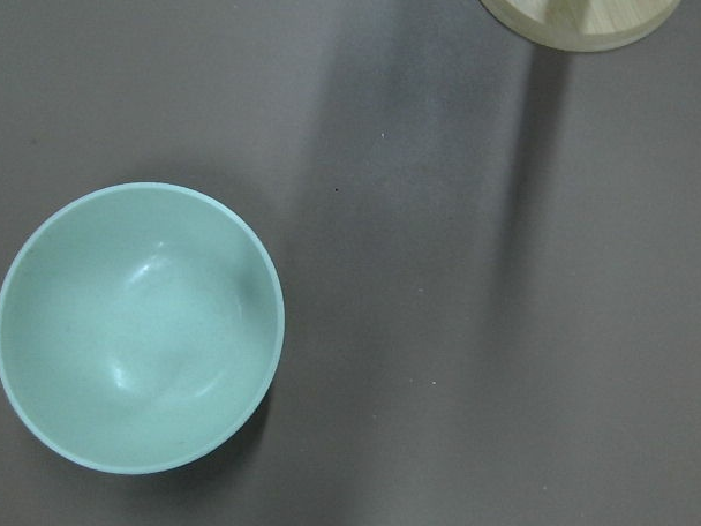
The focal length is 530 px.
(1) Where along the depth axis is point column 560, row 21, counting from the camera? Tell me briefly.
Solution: Point column 560, row 21 sits about 12.7 inches away.
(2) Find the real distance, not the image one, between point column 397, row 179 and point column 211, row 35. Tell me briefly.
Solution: Looks like 5.8 inches.
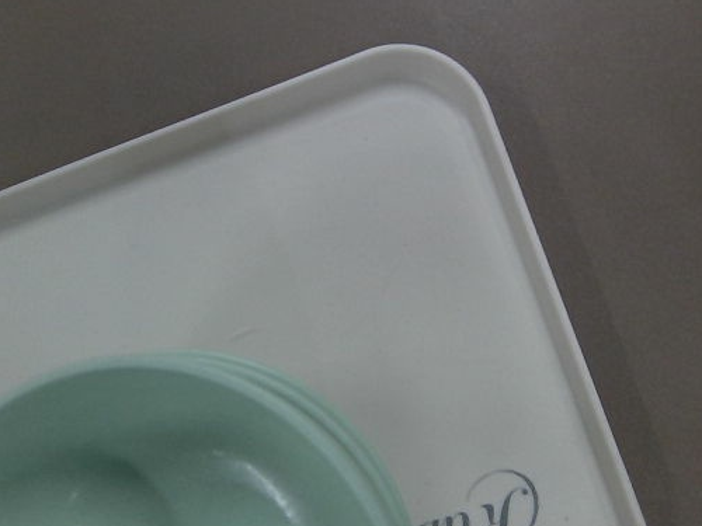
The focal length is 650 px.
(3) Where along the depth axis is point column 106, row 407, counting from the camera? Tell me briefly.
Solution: Point column 106, row 407 sits about 7.9 inches away.
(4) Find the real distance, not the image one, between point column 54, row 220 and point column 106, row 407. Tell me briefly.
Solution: Looks like 3.8 inches.
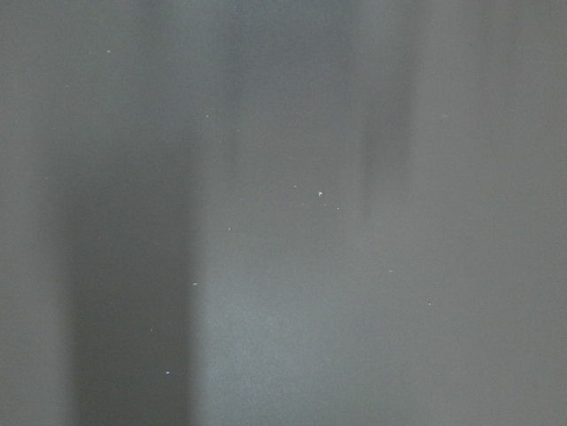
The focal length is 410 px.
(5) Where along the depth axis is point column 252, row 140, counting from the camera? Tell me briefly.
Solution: Point column 252, row 140 sits about 11.9 inches away.
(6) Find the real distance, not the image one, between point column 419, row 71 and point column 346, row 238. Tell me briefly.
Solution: Looks like 5.3 inches.
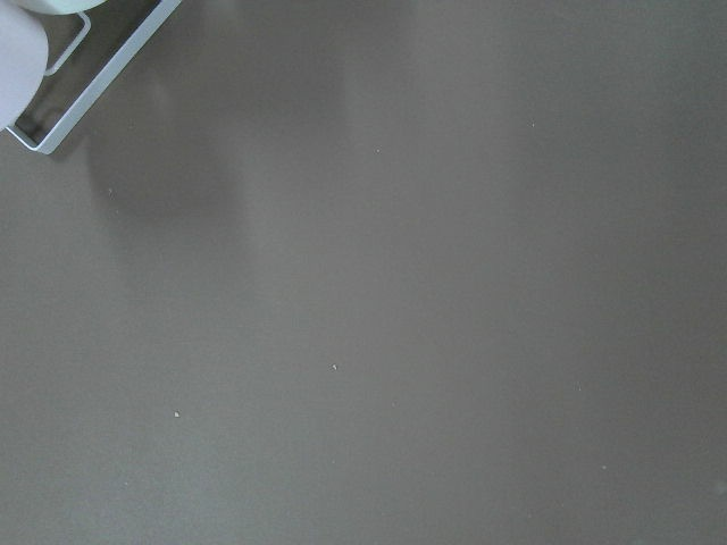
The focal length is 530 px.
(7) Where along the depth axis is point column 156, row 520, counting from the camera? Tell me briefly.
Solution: Point column 156, row 520 sits about 13.8 inches away.
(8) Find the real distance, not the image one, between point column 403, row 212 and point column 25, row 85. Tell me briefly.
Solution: Looks like 8.3 inches.
